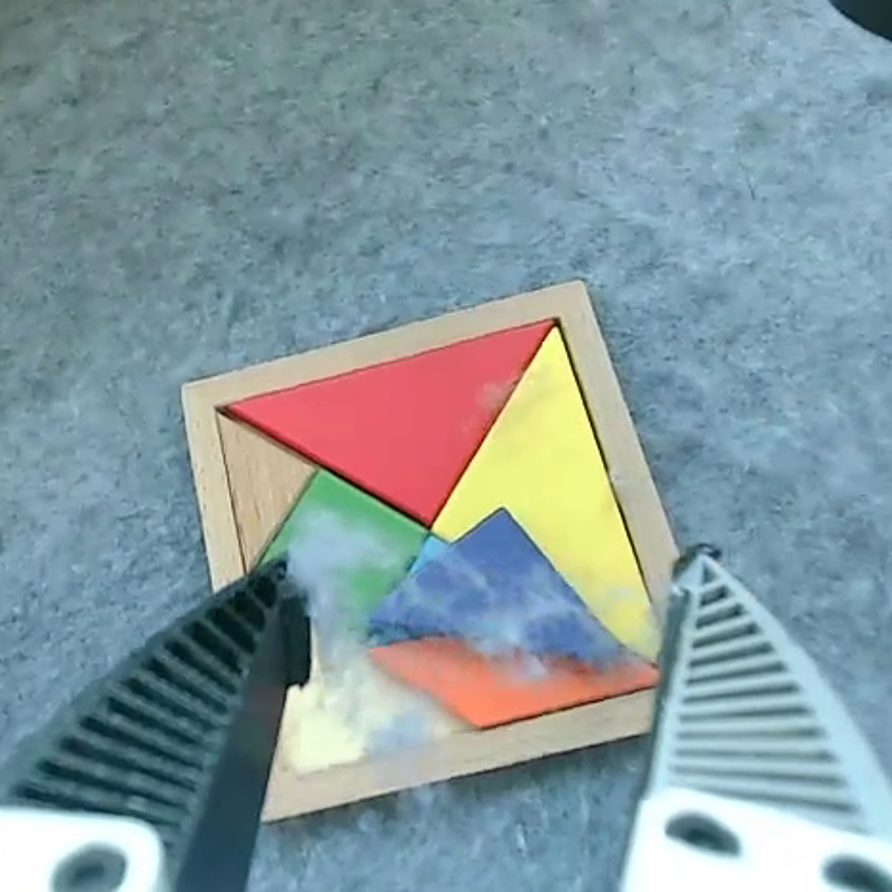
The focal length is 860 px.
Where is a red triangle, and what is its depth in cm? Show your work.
Location: (400, 424)
Endpoints: (390, 362), (432, 521)
Apparent span = √((432 − 390)² + (521 − 362)²) = 164 px
Actual span ≈ 4.7 cm
Depth = focal length × actual span ÷ apparent span = 860 × 4.7 ÷ 164 = 24.6 cm
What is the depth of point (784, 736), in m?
0.085
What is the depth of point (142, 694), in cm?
9.8
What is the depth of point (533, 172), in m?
0.266
